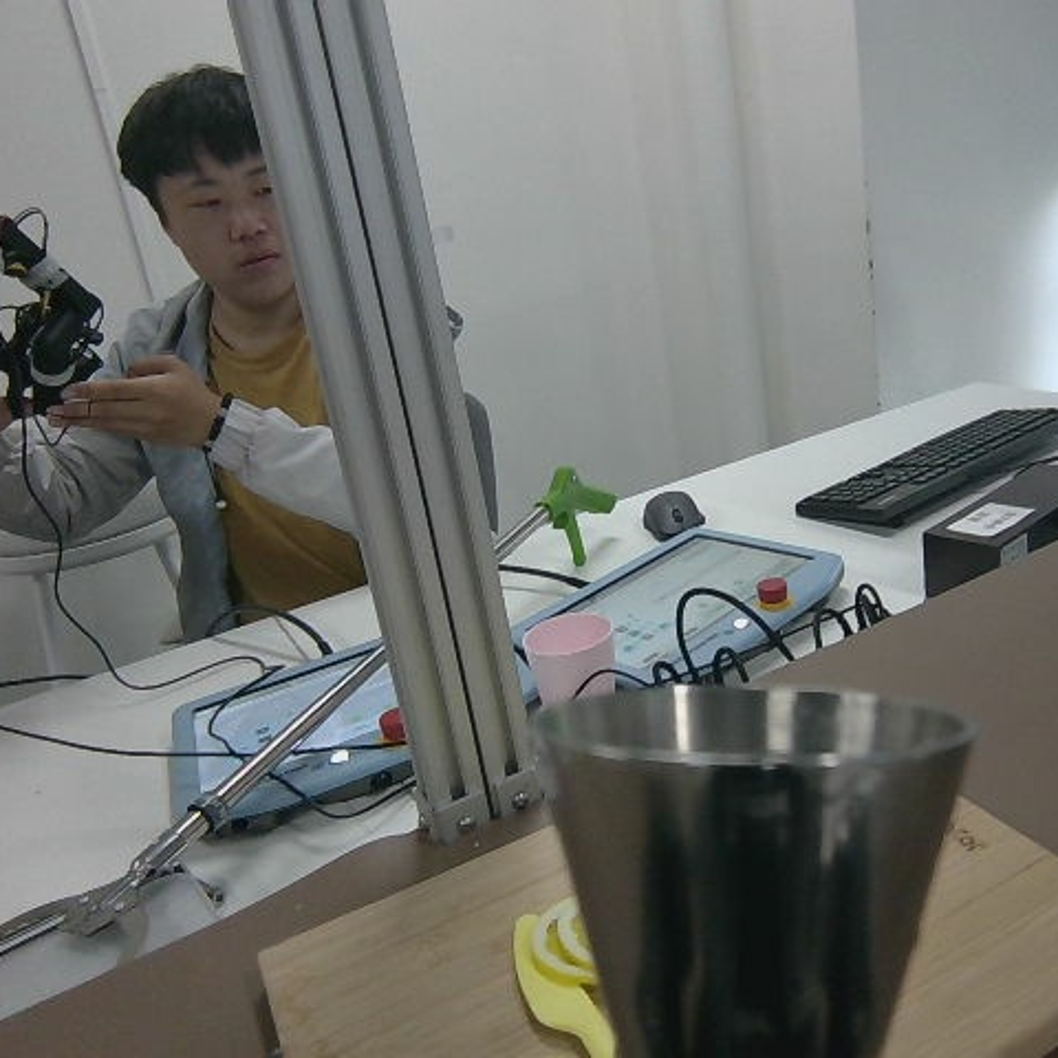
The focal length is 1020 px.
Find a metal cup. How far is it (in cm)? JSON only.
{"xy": [750, 832], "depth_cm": 16.3}
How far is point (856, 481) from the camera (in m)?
1.276
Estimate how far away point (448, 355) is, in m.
0.499
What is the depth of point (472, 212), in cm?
246.5
